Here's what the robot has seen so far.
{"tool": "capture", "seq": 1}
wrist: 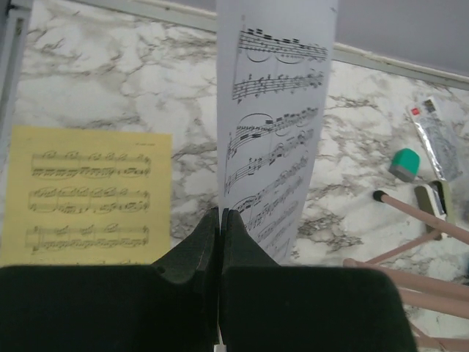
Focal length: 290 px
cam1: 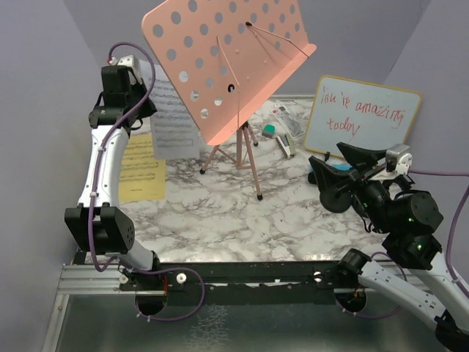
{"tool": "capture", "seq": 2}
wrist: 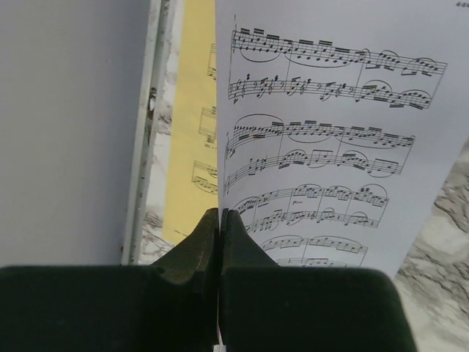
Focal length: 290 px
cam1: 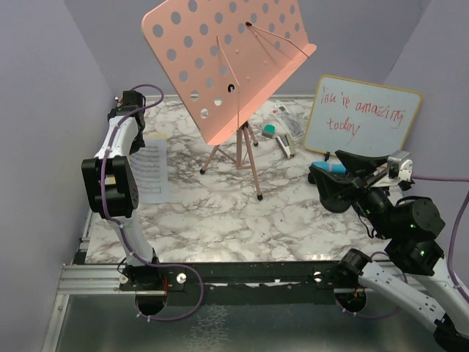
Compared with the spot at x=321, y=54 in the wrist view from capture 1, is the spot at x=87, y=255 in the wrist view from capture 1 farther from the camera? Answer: yes
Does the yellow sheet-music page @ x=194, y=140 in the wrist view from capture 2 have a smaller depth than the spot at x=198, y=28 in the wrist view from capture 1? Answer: yes
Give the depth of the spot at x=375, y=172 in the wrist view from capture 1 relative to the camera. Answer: 52 cm
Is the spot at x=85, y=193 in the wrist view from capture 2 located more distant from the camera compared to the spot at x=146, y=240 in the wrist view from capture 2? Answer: no
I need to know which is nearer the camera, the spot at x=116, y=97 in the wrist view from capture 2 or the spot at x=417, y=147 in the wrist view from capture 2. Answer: the spot at x=417, y=147 in the wrist view from capture 2
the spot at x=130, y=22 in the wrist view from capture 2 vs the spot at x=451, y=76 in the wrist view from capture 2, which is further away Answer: the spot at x=130, y=22 in the wrist view from capture 2
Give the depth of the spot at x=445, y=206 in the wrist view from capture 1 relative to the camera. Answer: 51 cm
